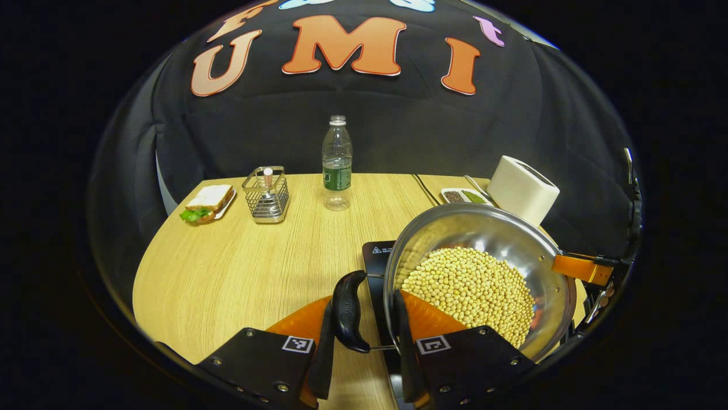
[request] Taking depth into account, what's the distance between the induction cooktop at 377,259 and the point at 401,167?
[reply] 483 mm
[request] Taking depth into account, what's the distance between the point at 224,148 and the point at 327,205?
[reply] 525 mm
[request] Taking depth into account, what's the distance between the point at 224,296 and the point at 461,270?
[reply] 360 mm
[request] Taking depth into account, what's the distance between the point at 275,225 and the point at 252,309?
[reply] 208 mm
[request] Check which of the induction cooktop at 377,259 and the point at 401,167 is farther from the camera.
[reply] The point at 401,167
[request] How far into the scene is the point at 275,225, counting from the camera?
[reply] 360 mm
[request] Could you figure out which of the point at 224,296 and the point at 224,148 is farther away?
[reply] The point at 224,148
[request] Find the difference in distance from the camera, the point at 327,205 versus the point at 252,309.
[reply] 213 mm
